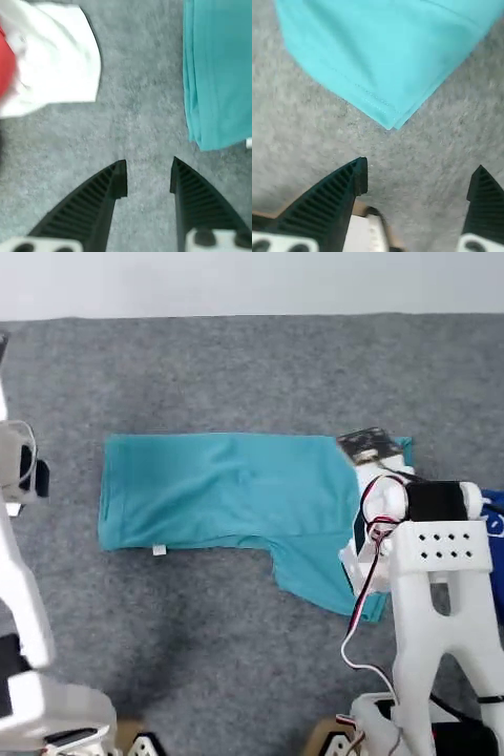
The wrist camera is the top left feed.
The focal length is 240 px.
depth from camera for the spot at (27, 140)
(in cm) From the lens, the spot at (27, 140) is about 26.7 cm away.
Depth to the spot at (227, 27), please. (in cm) The spot at (227, 27) has a depth from the camera of 22.4 cm.
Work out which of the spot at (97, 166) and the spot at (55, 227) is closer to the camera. Of the spot at (55, 227) and the spot at (97, 166), the one nearer the lens is the spot at (55, 227).
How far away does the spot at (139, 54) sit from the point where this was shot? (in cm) From the lens, the spot at (139, 54) is about 23.9 cm away.
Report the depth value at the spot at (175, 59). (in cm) The distance from the camera to the spot at (175, 59) is 23.6 cm.
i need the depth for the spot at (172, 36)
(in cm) The spot at (172, 36) has a depth from the camera of 23.4 cm.
